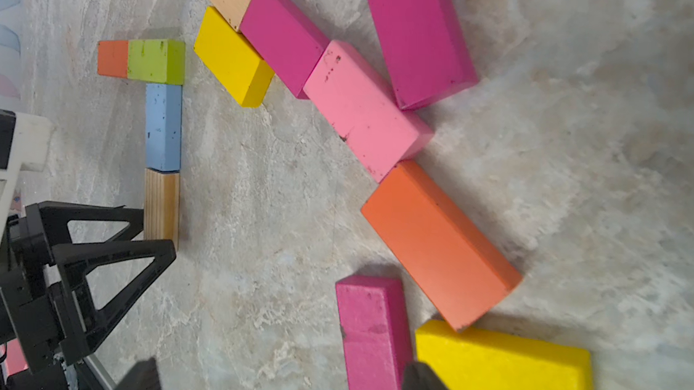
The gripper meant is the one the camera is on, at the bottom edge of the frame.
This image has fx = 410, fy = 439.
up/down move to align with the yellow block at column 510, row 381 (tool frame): down 4.8 cm
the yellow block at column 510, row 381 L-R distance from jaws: right 7.9 cm
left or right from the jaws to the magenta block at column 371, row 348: right
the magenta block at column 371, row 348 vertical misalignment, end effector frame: down 7.2 cm
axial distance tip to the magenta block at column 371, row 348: 6.9 cm
